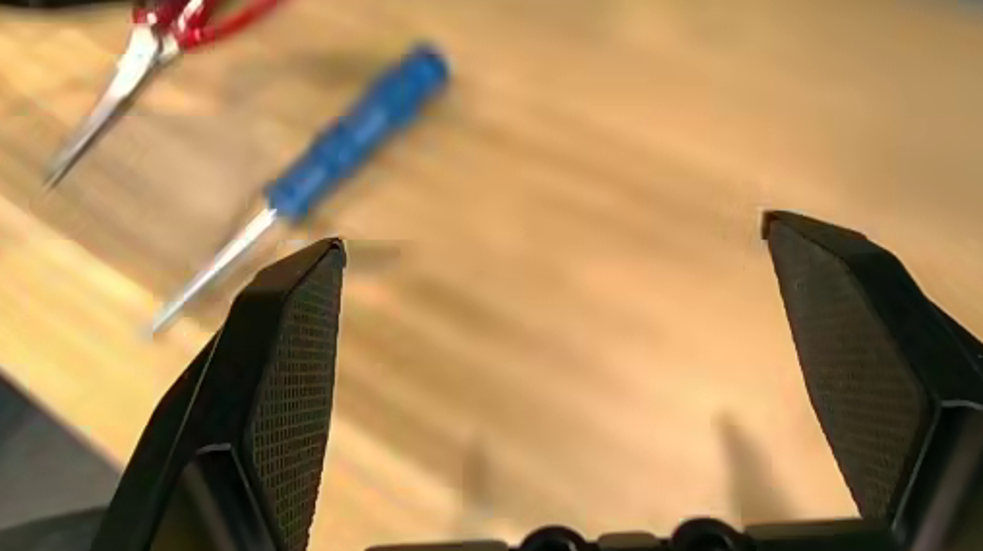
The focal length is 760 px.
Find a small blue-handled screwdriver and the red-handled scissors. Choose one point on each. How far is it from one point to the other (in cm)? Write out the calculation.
Small blue-handled screwdriver: at (397, 97), depth ~ 30.9 cm
Red-handled scissors: at (169, 26), depth ~ 35.6 cm
Offset across the image ~ 12.2 cm
Depth offset = 35.6 - 30.9 = 4.7 cm
Distance = sqrt(offset across the image**2 + depth offset**2) = sqrt(12.2**2 + 4.7**2) = 13.1 cm
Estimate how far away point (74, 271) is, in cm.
30.6
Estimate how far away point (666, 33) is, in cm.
31.4
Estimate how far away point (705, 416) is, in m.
0.253
